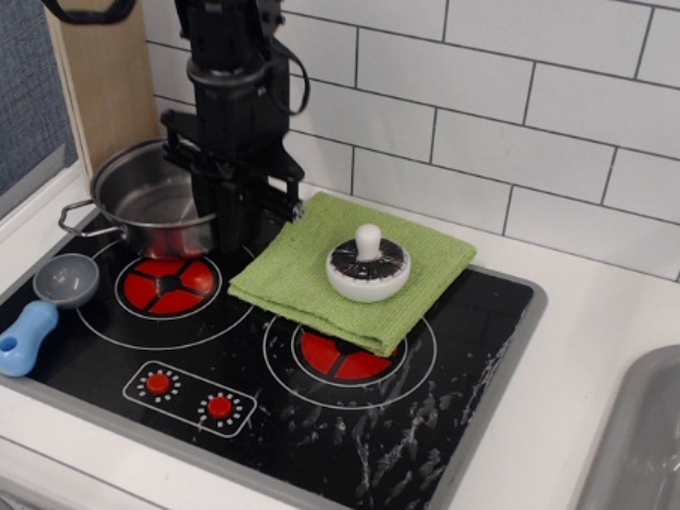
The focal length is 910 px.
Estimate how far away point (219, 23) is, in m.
0.441
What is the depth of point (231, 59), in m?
0.452
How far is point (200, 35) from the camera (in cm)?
44.8
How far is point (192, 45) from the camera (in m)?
0.453
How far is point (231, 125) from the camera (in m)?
0.473
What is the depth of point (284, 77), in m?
0.486
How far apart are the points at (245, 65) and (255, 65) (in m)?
0.010
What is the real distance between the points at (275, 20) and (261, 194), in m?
0.089
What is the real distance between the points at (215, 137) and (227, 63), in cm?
4.3
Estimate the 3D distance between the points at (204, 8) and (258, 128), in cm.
7.2
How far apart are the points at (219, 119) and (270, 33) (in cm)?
5.0
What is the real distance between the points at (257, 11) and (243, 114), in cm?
5.5
